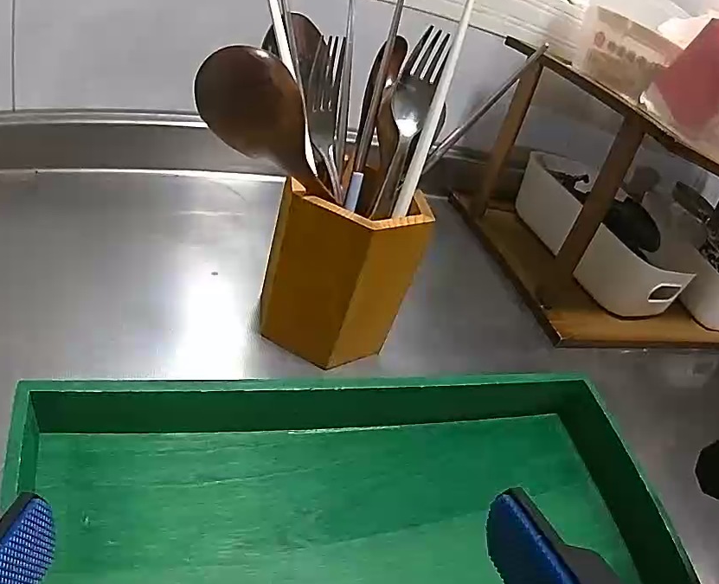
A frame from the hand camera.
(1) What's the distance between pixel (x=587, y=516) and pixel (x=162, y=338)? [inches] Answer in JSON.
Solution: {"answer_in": 10.8}
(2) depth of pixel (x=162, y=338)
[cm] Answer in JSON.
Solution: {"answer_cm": 29.9}
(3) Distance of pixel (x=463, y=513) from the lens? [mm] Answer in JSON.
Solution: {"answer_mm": 251}
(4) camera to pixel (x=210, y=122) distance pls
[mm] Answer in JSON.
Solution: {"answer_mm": 221}
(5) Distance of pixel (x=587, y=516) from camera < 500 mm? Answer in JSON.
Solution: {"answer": true}
